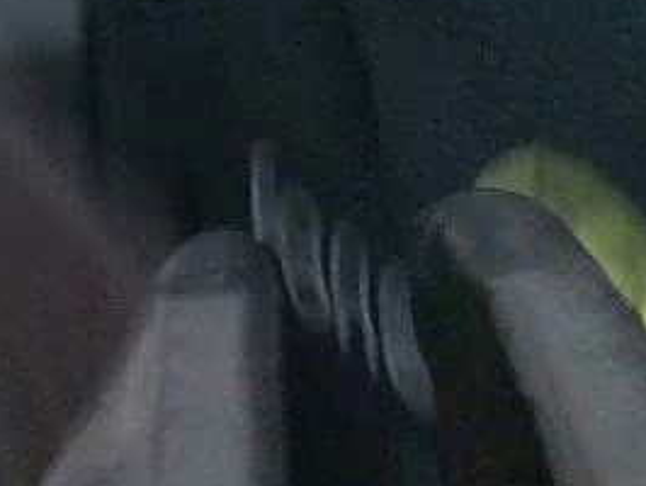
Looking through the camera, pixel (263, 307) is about 7.4 cm away.
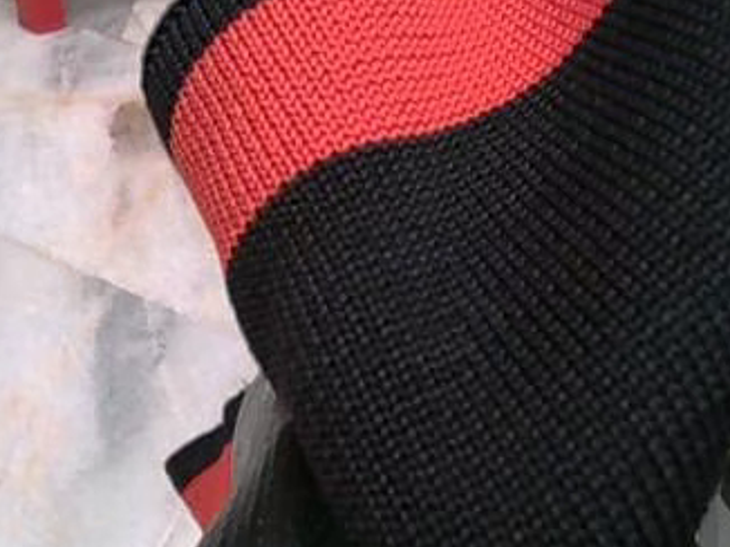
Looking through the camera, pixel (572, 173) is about 6.3 cm away.
